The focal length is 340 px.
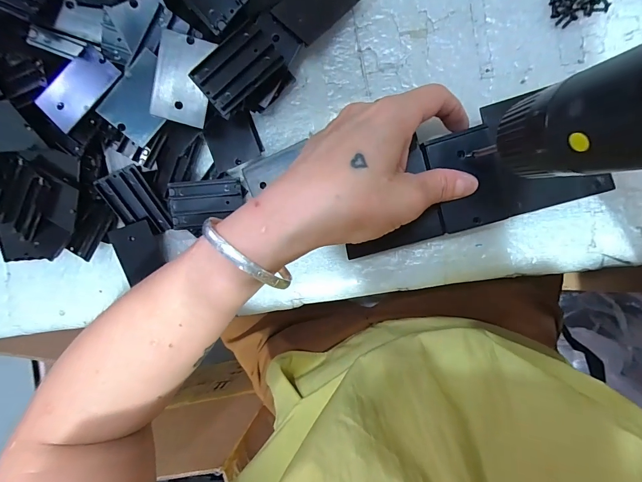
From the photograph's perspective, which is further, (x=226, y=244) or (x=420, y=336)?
(x=420, y=336)

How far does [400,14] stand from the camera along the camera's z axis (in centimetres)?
23.4

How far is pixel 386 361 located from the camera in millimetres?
263

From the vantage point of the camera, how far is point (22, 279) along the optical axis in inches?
11.87

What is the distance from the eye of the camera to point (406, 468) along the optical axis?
0.173 metres

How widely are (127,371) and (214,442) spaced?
69.0cm

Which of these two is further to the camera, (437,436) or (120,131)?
(120,131)

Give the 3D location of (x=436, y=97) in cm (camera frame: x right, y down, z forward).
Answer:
(6.5, -8.1, 19.0)

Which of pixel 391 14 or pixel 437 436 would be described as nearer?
pixel 437 436

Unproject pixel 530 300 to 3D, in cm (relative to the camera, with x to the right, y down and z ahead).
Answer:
(23.5, 6.7, 37.9)

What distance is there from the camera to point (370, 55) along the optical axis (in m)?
0.241

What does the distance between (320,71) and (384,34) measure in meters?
0.051

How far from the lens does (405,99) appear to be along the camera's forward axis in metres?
0.175

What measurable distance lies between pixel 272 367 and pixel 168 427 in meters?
0.447

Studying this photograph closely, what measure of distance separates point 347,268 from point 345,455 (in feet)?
0.387

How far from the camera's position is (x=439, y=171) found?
7.67 inches

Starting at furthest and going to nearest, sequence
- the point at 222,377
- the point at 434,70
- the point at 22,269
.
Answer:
the point at 222,377 > the point at 22,269 > the point at 434,70

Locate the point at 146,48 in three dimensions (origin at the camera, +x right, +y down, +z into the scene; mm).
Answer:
(-115, -126, 221)

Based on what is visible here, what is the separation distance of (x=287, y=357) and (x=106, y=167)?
0.830ft

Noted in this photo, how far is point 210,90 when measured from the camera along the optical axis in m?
0.222

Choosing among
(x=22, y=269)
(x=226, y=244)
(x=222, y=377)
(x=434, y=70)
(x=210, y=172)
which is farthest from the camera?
(x=222, y=377)

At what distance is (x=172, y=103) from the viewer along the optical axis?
0.226 meters
